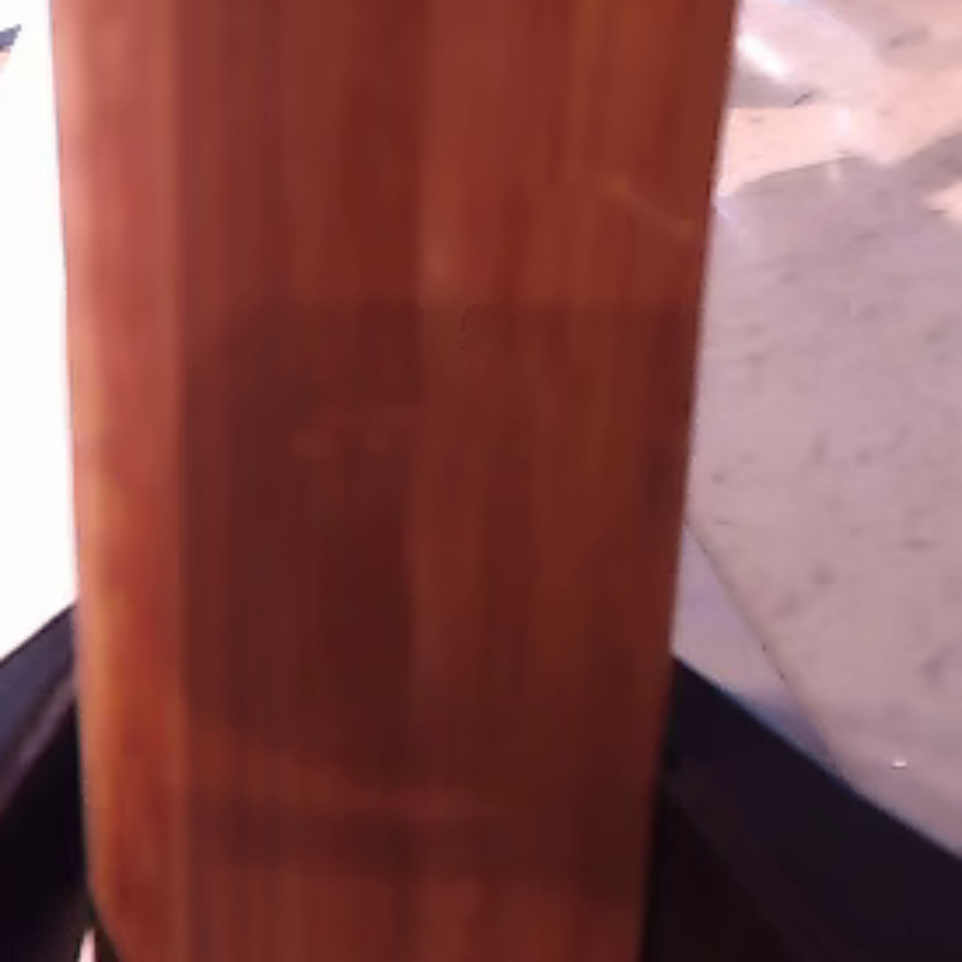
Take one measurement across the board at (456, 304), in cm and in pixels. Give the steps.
Physical size ≈ 3.6 cm
Endpoints: (68, 304), (701, 304)
Apparent size = 701 − 68 = 633 px
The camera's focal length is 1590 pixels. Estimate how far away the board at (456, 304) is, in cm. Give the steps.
Depth = focal length × physical size / apparent size = 1590 × 3.6 / 633 = 9.0 cm
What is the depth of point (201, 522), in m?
0.093
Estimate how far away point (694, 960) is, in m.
0.097
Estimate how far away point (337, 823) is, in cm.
10.1
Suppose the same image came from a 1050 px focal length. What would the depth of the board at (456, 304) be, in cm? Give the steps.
Depth = focal length × physical size / apparent size = 1050 × 3.6 / 633 = 6.0 cm
